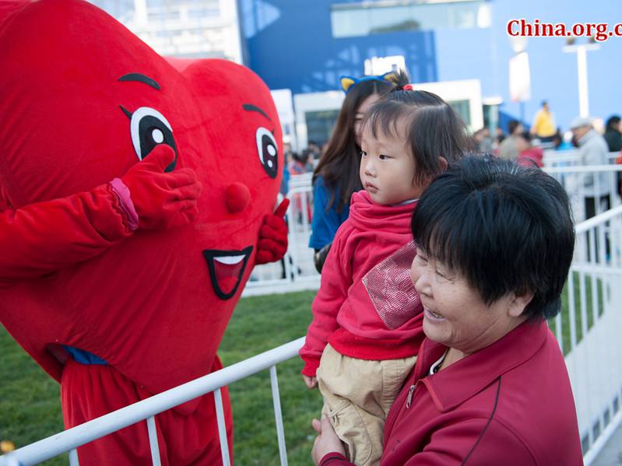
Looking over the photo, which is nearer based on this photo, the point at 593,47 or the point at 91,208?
the point at 91,208

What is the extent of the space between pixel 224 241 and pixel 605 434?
7.76 ft

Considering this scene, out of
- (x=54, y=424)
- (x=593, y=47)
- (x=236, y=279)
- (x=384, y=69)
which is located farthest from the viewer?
(x=593, y=47)

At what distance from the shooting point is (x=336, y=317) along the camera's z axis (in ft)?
5.21

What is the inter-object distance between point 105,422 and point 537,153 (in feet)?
26.2

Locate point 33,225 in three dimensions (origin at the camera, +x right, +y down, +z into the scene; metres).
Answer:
(-0.74, -0.02, 1.67)

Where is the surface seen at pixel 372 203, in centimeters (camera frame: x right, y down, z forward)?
(16, -8, 159)

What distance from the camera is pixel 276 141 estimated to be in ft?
8.48

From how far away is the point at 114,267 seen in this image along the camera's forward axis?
189 cm

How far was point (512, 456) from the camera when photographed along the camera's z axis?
103cm

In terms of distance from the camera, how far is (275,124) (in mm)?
2635

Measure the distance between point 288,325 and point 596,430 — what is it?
2.74 m

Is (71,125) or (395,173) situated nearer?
(395,173)

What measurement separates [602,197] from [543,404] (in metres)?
7.42

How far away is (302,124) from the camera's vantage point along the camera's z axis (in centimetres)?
1975

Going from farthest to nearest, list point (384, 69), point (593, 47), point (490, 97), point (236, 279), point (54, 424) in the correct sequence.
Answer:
point (490, 97) → point (593, 47) → point (54, 424) → point (384, 69) → point (236, 279)

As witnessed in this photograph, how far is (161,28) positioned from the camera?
12259 mm

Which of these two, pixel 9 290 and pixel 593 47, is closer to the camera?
pixel 9 290

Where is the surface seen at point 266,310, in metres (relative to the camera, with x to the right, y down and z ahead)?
(-0.44, 0.77, 6.15)

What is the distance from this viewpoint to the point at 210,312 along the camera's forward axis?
85.2 inches

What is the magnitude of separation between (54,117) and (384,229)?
1.00 meters

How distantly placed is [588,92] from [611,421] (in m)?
18.7

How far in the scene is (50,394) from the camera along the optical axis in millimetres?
4365
